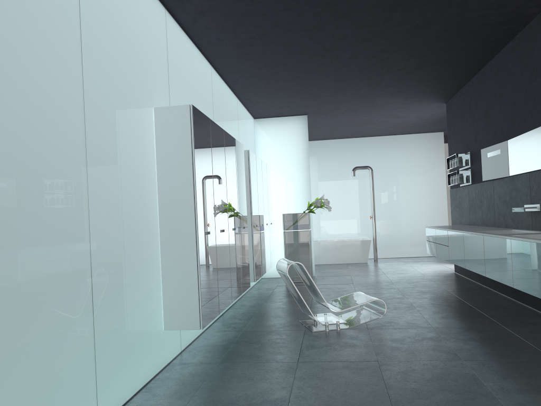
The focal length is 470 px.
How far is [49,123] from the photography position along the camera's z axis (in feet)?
9.52

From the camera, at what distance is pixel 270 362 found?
4592mm

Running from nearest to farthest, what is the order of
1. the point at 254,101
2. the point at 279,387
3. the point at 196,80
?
the point at 279,387
the point at 196,80
the point at 254,101

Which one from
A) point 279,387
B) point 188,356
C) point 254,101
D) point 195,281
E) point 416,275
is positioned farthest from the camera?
point 416,275

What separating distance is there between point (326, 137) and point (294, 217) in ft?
16.0

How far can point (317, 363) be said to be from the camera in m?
4.49

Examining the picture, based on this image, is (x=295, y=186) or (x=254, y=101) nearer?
(x=254, y=101)

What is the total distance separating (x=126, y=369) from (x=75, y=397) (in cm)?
75

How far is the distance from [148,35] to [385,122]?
8.92m

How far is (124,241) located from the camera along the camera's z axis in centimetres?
387

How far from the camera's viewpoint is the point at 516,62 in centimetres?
658

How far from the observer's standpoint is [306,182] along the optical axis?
10.9 meters

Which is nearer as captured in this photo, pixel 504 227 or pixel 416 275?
pixel 504 227

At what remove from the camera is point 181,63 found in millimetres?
5650

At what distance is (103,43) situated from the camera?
3670mm

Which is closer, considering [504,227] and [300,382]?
[300,382]

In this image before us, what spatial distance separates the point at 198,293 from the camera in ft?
15.1

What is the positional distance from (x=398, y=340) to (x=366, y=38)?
3.96 m

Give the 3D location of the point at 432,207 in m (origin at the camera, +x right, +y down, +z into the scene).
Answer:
(4.95, -0.17, 14.27)

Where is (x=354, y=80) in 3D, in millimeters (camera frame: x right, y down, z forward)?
(1491, -2360, 8342)

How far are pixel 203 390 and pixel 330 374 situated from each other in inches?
44.7

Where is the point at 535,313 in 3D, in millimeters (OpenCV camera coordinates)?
(3488, 1313, 6154)

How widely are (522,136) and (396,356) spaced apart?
3758 millimetres
